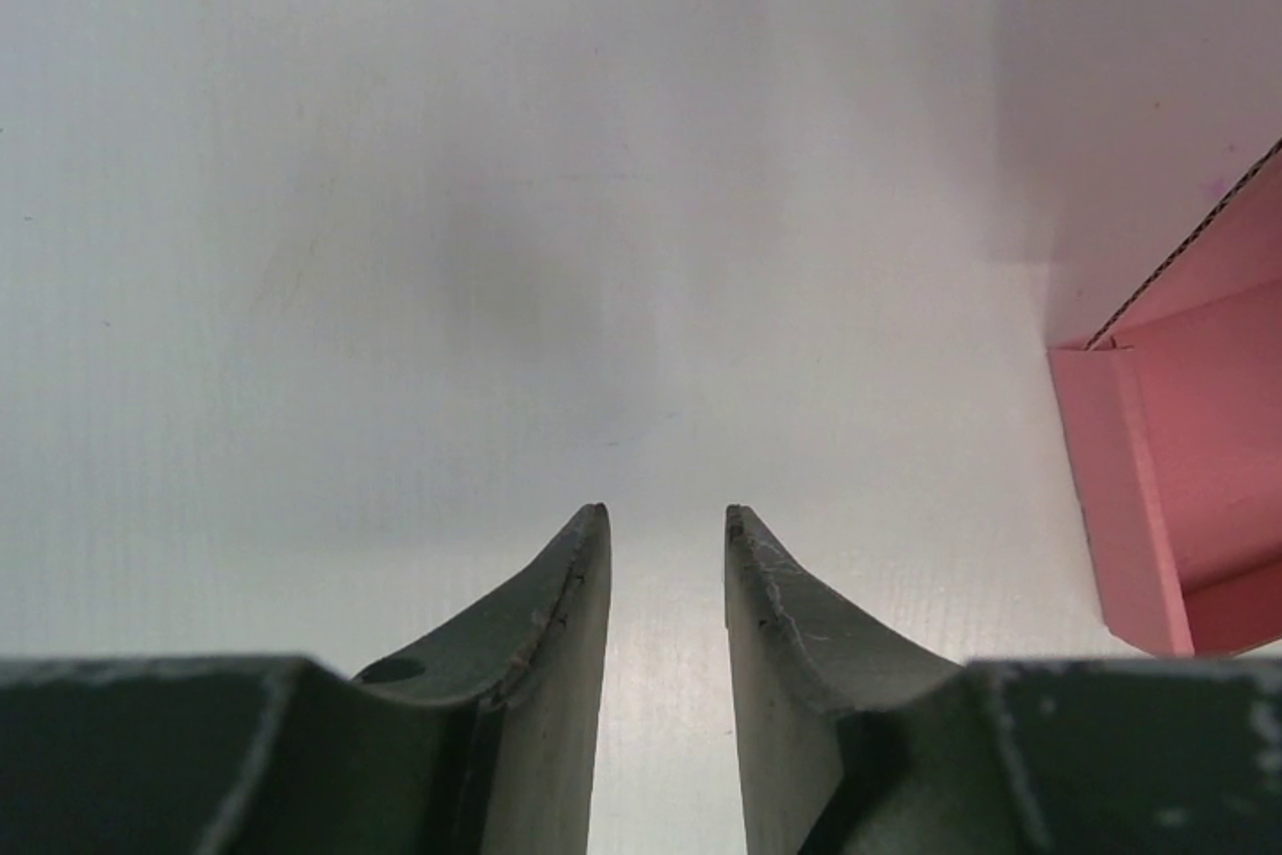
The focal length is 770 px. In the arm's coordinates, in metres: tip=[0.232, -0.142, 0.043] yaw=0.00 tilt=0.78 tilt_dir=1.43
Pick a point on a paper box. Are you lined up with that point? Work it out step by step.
Paper box: at (1268, 410)
Where the gripper would land if lowered straight down: (646, 487)
Offset right in the image ~ 0.167 m
Offset up in the image ~ 0.015 m
Image right, in the arm's axes = (cos(yaw), sin(yaw)) = (cos(0.00), sin(0.00)) = (1.000, 0.000)
Image up, in the arm's axes = (-sin(yaw), cos(yaw)) = (0.000, 1.000)
Move = offset right * image right + offset up * image up = 0.167 * (1.000, 0.000) + 0.015 * (0.000, 1.000) = (0.167, 0.015) m
Goal = tip + move = (0.232, -0.142) + (0.167, 0.015) = (0.399, -0.127) m
Distance to move = sqrt(0.167**2 + 0.015**2) = 0.168 m
Lined up (within 0.02 m)? 0.168 >= 0.02, so no
